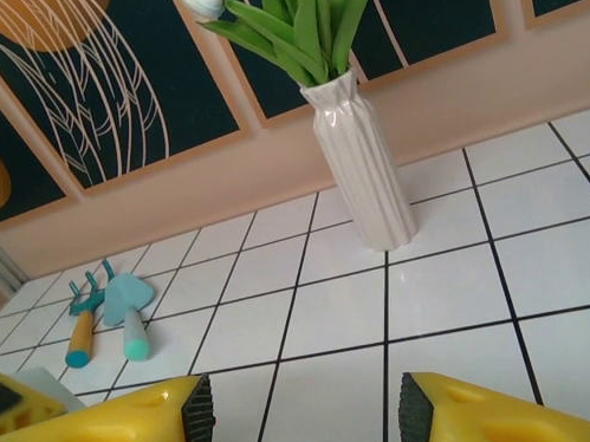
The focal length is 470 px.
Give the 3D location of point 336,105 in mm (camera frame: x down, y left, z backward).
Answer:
(-100, -36, -409)

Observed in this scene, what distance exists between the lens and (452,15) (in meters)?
0.546

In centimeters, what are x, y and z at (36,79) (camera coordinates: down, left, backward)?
(-20.8, 38.1, -68.4)

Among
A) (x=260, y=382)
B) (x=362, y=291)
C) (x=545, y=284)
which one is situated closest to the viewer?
(x=545, y=284)

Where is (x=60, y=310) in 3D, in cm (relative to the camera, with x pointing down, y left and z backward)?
(13.5, 35.4, -70.1)

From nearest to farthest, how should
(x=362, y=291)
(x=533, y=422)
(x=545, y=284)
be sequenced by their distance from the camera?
1. (x=533, y=422)
2. (x=545, y=284)
3. (x=362, y=291)

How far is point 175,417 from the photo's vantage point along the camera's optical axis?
2.91 inches

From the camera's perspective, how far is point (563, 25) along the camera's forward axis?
1.744ft

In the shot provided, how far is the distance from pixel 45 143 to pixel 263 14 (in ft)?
1.760

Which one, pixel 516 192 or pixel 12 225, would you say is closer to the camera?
pixel 516 192

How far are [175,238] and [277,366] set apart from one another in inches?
15.28

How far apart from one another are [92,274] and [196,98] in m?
0.341

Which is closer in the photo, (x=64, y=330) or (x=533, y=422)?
(x=533, y=422)

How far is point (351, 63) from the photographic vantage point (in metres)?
0.595

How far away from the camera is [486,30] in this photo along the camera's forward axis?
548mm

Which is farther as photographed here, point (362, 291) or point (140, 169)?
point (140, 169)

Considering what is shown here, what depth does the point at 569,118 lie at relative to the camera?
0.540 m

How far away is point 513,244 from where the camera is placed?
1.351ft

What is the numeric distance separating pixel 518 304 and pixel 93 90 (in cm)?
62.0

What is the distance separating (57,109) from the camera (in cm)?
70.6

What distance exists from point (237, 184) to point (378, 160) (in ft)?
1.091

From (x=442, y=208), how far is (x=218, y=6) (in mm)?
299

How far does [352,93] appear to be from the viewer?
0.410 meters
